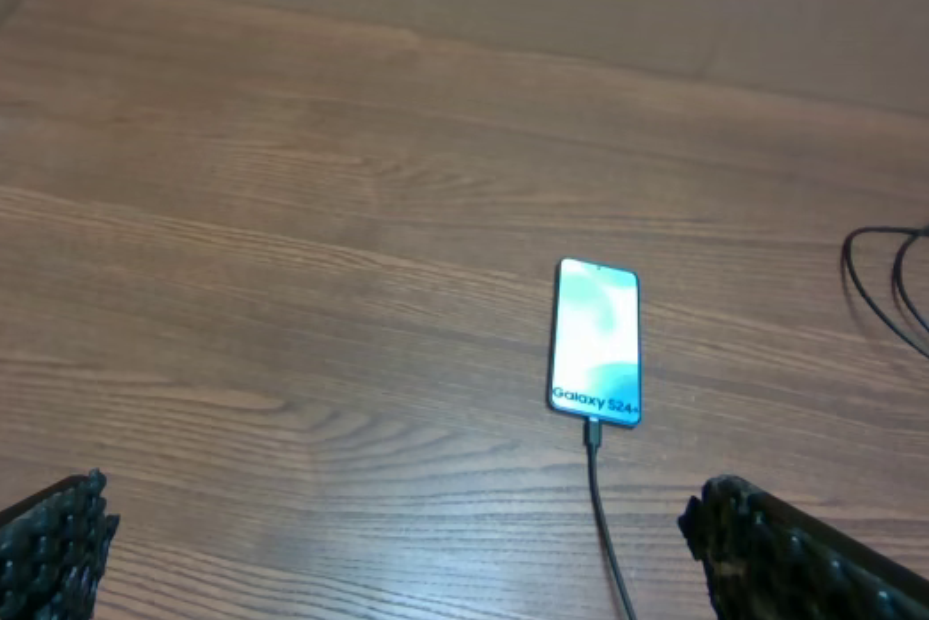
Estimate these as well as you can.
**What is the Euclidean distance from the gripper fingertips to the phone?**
Approximately 43.1 cm.

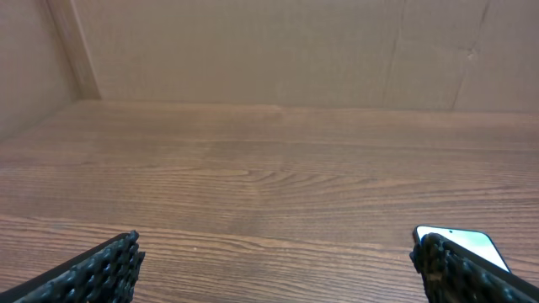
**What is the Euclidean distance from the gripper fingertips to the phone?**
Approximately 29.4 cm.

